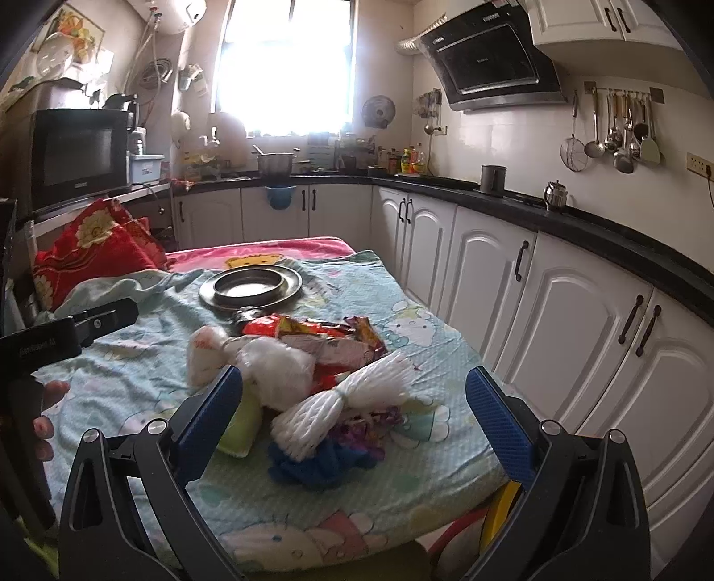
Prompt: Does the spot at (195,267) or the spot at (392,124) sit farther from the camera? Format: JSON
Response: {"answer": "spot at (392,124)"}

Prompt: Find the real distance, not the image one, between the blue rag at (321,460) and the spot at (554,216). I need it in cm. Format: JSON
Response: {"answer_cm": 89.7}

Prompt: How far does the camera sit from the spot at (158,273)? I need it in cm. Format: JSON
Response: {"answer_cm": 46.3}

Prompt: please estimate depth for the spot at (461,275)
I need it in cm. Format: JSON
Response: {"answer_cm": 102.8}

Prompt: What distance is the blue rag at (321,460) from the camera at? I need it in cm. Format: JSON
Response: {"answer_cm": 18.6}

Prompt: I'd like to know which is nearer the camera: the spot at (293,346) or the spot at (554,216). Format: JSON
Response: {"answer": "spot at (293,346)"}

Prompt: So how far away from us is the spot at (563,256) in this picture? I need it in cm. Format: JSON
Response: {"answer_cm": 57.9}

